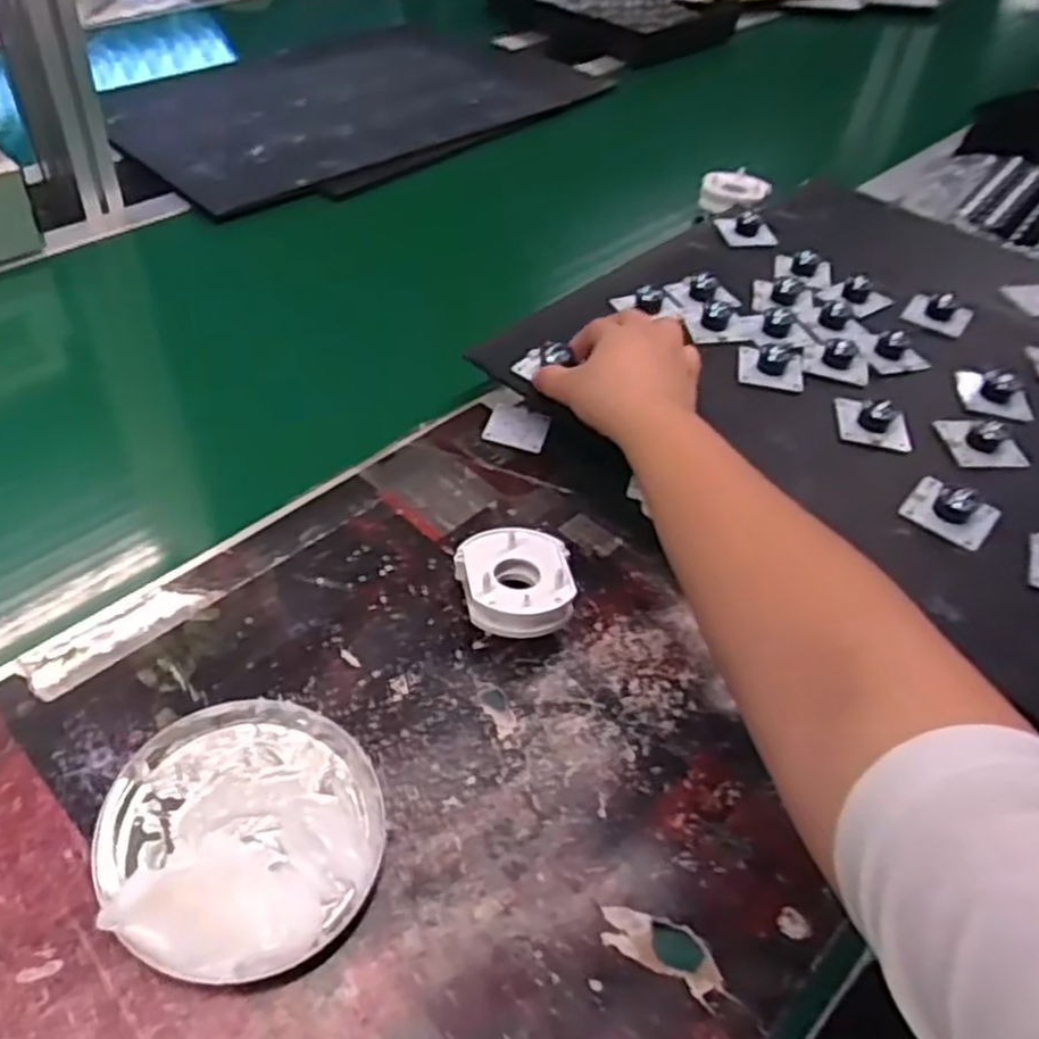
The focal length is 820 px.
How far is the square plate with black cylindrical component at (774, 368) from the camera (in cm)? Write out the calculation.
Opposite edges: (736, 368), (802, 368)
True span ≈ 4.6 cm
Span in pixels = 802 - 736 = 66 px
Depth = focal length * true span / span in pixels = 820 * 4.6 / 66 = 57.2 cm
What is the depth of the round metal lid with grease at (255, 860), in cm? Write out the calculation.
Opposite edges: (90, 847), (386, 845)
True span ≈ 13.5 cm
Span in pixels = sqrt((386 - 90)^2 + (847 - 845)^2) = 296 px
Depth = focal length * true span / span in pixels = 820 * 13.5 / 296 = 37.4 cm
